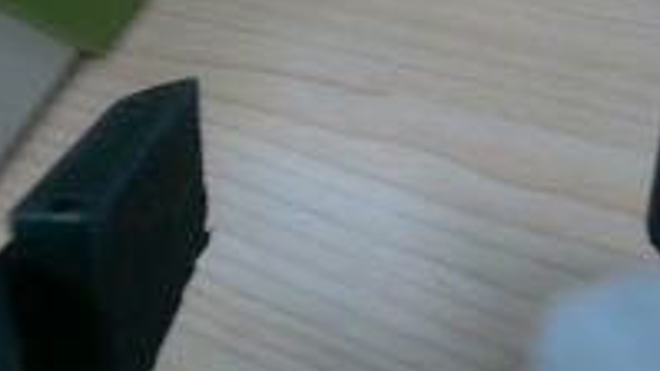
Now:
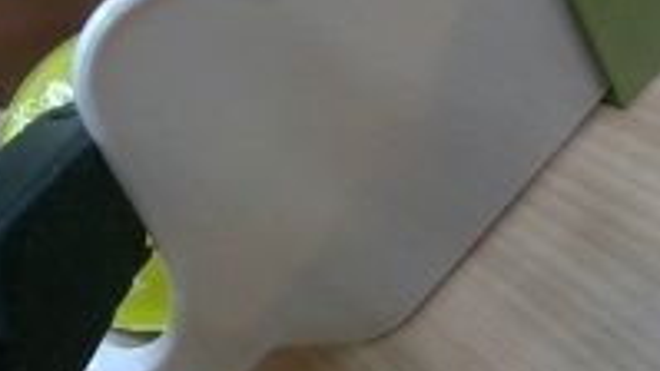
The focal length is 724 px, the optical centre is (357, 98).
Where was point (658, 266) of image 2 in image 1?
hidden
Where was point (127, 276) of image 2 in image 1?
on the gripper
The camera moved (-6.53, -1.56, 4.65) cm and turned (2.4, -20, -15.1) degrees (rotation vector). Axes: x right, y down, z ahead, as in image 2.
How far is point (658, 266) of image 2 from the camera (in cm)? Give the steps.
Match in image 1: hidden, so can't triangulate
Estimated depth ≈ 16.3 cm
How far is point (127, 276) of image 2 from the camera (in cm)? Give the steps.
Match in image 1: it moves with the camera, so can't triangulate
Estimated depth ≈ 8.2 cm
